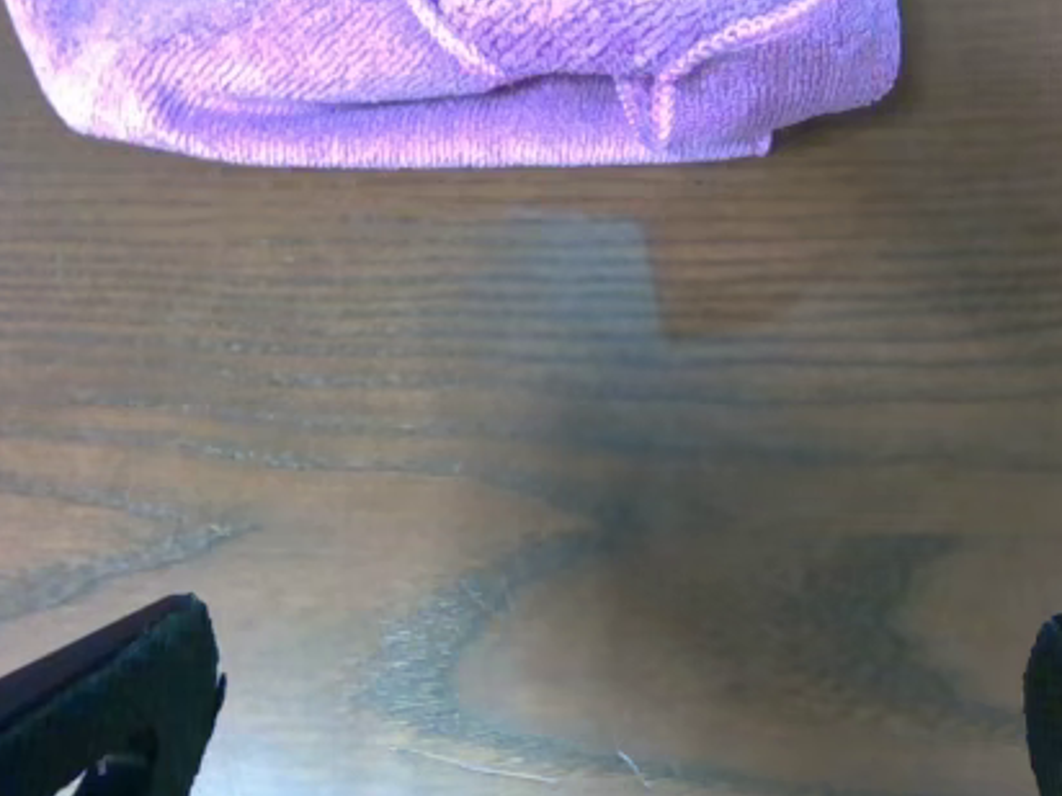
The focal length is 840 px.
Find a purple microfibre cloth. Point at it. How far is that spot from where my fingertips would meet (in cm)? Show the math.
Where the fingertips would meet: at (615, 676), depth ≈ 9.5 cm
Purple microfibre cloth: at (248, 37), depth ≈ 18.8 cm
Forward = object depth − fingertip depth = 18.8 − 9.5 = 9.3 cm
Right of the fingertips ≈ -8.3 cm
Down from the fingertips ≈ -11.0 cm
Distance = √(forward² + right² + down²) = √(9.3² + (-8.3)² + (-11.0)²) = 16.6 cm
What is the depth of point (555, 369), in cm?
19.8
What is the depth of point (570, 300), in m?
0.204
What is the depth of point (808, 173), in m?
0.214
